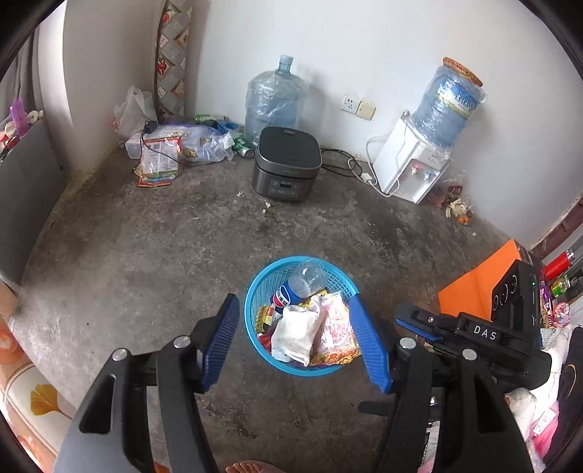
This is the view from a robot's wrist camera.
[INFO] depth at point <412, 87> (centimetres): 79.3
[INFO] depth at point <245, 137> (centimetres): 95.0
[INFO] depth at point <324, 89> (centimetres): 89.9
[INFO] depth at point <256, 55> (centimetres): 76.9
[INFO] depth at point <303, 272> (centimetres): 47.8
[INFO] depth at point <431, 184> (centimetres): 98.6
